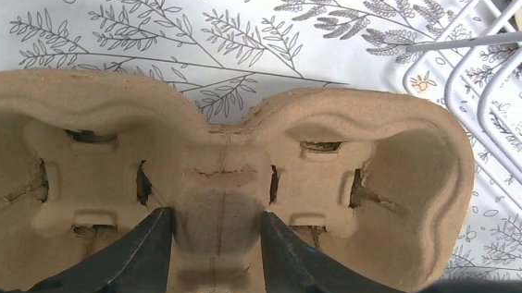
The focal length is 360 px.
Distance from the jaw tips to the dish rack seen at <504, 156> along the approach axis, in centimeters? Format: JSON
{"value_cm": 7.3}
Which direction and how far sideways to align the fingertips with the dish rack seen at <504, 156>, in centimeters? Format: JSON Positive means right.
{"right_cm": 18.1}
